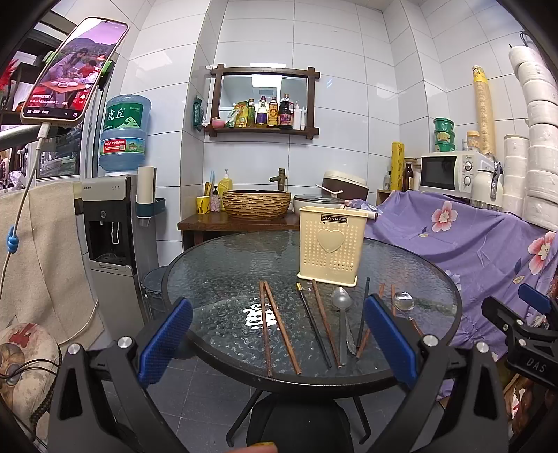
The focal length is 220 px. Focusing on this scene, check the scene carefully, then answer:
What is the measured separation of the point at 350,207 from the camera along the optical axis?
1.060m

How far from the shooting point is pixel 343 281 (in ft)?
1.468

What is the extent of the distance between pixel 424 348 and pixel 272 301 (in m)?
0.332

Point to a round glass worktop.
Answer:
(223, 272)

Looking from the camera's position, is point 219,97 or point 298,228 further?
point 219,97

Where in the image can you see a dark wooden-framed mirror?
(265, 84)

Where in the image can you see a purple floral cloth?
(471, 240)

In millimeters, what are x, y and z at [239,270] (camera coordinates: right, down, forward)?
(-97, 86, 519)

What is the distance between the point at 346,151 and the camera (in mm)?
1431

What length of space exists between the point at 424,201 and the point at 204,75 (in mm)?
1579

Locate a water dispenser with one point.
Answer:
[108,223]

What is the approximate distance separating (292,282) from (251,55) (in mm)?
1662

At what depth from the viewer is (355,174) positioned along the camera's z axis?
1479mm

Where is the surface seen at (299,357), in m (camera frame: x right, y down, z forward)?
(0.027, 0.159, 0.247)

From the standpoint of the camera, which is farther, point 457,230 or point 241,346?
point 457,230

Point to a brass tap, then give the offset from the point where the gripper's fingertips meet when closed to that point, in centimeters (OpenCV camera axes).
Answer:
[281, 176], offset (1.6, -42.3, 123.1)

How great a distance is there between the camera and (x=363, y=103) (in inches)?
52.51

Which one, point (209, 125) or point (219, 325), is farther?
point (209, 125)

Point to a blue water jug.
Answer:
[124,132]

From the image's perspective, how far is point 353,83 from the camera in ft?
4.215

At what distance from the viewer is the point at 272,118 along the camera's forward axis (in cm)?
126.8

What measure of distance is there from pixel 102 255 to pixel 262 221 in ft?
2.936

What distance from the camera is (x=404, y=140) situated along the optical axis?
4.437ft
